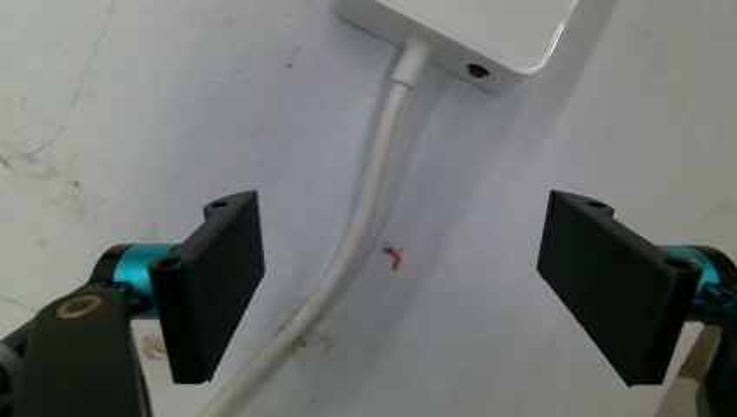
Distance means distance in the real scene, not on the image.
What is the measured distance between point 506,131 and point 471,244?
0.169 ft

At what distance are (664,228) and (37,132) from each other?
0.28 meters

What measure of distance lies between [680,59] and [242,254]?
196 mm

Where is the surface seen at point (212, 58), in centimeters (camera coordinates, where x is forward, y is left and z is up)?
(15.9, 6.6, 6.4)

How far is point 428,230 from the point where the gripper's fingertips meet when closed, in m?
0.06

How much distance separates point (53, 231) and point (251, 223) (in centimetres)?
11.8

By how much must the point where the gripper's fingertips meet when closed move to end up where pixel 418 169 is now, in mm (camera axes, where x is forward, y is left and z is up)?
(50, -12, 24)

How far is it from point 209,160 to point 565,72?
158mm

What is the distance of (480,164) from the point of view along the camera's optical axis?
16.4 cm

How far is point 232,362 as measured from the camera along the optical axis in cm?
16.9

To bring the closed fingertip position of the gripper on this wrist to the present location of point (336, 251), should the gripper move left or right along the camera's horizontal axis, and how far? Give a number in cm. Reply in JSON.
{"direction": "left", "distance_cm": 2.4}

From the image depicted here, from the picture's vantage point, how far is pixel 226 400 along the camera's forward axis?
0.17 m

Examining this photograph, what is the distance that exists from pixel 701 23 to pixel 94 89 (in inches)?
10.26

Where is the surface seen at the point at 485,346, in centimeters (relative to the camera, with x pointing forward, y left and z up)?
(17.1, -5.3, -6.3)

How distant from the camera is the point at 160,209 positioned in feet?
0.54

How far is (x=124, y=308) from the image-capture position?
6.5 cm

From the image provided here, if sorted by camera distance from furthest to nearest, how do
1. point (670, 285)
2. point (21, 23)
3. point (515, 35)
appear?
point (21, 23), point (515, 35), point (670, 285)

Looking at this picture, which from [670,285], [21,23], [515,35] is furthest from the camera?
[21,23]

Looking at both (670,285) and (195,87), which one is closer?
(670,285)

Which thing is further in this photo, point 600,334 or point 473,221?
point 473,221

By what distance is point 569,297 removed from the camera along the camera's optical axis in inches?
3.79

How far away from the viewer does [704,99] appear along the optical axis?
0.539ft

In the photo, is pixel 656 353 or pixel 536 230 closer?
pixel 656 353

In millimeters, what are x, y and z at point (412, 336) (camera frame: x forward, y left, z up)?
(170, -20, -58)

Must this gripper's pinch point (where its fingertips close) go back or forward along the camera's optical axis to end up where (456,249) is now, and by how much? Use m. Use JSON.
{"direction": "forward", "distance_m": 0.054}

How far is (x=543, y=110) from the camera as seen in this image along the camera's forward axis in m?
0.16

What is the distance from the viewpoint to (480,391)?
0.17 meters
